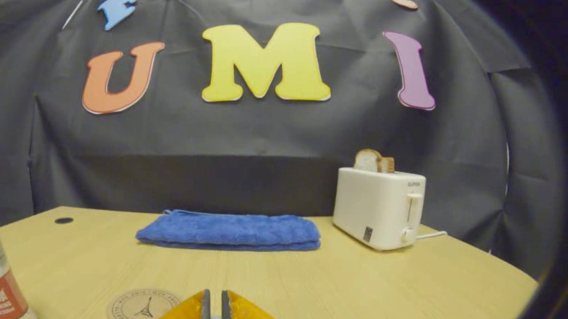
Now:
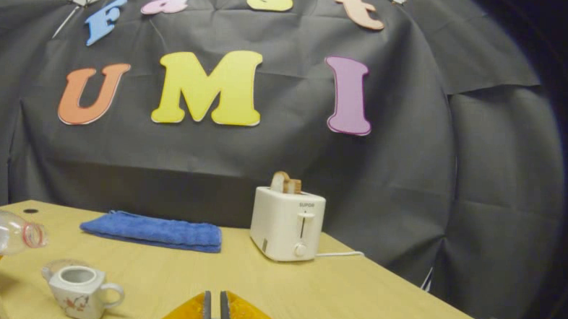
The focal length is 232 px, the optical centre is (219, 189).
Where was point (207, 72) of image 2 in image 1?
[262, 44]
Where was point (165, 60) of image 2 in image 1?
[208, 34]
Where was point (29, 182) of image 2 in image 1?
[57, 186]
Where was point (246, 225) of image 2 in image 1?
[327, 212]
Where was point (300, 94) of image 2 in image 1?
[367, 67]
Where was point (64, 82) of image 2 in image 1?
[86, 69]
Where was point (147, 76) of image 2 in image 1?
[188, 52]
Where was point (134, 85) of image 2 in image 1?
[174, 64]
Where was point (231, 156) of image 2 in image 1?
[306, 135]
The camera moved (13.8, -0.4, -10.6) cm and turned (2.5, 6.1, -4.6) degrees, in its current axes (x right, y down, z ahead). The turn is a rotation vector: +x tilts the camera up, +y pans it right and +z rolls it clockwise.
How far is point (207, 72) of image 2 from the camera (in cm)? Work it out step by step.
In image 1: (262, 44)
Lens distortion: too large to triangulate
Estimated depth ≈ 67.8 cm
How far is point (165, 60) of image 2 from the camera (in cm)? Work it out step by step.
In image 1: (208, 34)
Lens distortion: too large to triangulate
Estimated depth ≈ 69.8 cm
